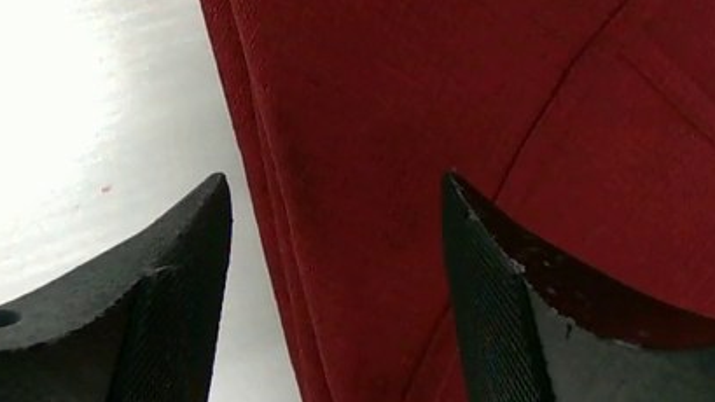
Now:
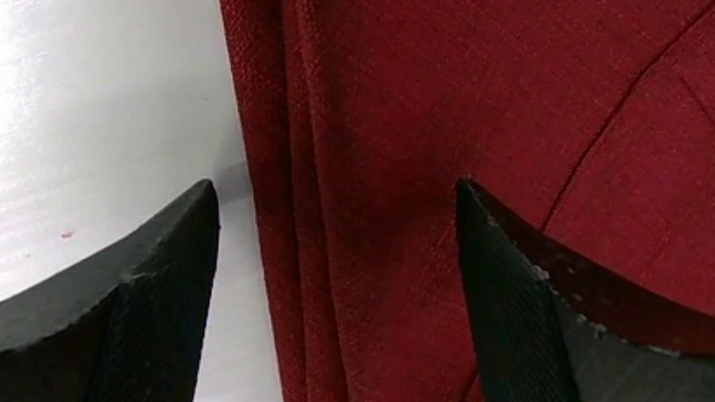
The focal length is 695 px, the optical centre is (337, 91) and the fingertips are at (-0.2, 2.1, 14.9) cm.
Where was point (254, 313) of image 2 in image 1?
[265, 263]
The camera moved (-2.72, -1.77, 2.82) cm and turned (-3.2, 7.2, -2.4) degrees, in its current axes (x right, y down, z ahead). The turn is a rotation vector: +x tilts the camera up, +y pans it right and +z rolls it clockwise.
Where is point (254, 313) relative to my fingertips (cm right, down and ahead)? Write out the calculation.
Match in image 1: (265, 263)
Lens distortion: small
Corrected for the turn = (265, 263) rotated by (3.2, -7.2, 2.4) degrees = (170, 221)
Disparity in y = 221 - 313 = -92 px
Pixels from centre = 221 - 91 = 130 px
Depth = (focal length × move down - pixels from centre × move ahead) / disparity = (695 × (-1.77) - 130 × 2.82) / (-92) = (-1230.15 - 366.6) / (-92) = -1596.75 / (-92) = 17.4 cm
Right of the camera = (x - centre x) × depth / focal length = (254 - 337) × 17.4 / 695 = -2.1 cm
Down from the camera = (y - centre y) × depth / focal length = (313 - 91) × 17.4 / 695 = 5.6 cm
From the fingertips = (right, down, depth) - fingertips = (-2.1, 5.6, 17.4) - (-0.2, 2.1, 14.9) = (-1.9, 3.5, 2.5) cm
Would the fingertips close on that exact spot? no
